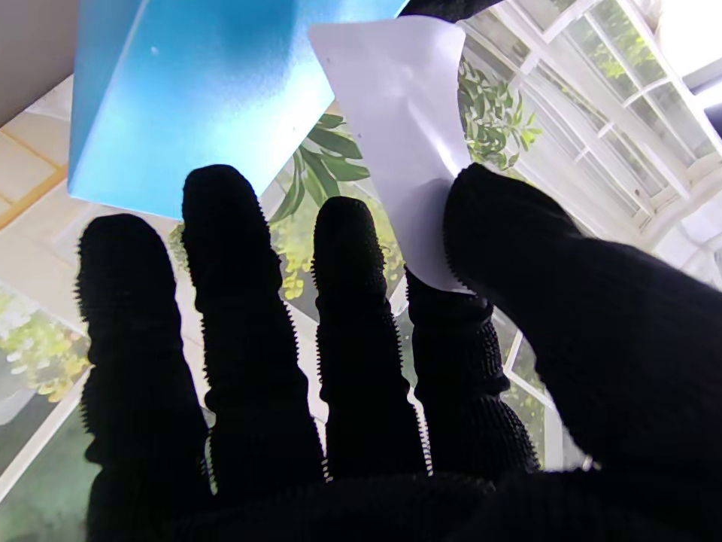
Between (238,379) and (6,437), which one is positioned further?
(6,437)

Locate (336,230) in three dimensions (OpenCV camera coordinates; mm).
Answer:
(-7, -11, 110)

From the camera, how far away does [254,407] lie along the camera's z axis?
0.083 meters

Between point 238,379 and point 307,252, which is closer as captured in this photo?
point 238,379

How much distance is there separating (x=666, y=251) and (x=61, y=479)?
3.280 ft

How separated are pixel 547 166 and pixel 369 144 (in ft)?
2.323

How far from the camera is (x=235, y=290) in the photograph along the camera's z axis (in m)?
0.092

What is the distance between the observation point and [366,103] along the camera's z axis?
0.094 m

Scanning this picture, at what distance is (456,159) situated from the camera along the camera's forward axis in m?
0.096

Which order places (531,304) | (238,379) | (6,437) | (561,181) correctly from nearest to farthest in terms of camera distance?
1. (531,304)
2. (238,379)
3. (6,437)
4. (561,181)

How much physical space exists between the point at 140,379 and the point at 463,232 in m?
0.070

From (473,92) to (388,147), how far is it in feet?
2.146

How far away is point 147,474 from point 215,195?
6.0 cm

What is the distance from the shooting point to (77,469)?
1.193 ft

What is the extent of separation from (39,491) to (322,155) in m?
0.440

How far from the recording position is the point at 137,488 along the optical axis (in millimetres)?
76

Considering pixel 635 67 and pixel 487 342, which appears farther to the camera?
pixel 635 67

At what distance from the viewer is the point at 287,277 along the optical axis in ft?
1.518

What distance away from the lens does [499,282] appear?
0.222ft

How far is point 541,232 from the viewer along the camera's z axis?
6.4 cm

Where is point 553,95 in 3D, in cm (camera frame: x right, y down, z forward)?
(36.1, -32.9, 77.6)

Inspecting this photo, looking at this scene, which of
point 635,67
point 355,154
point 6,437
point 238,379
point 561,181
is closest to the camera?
point 238,379

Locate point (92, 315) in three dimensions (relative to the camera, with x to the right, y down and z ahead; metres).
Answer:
(-0.058, 0.009, 0.086)
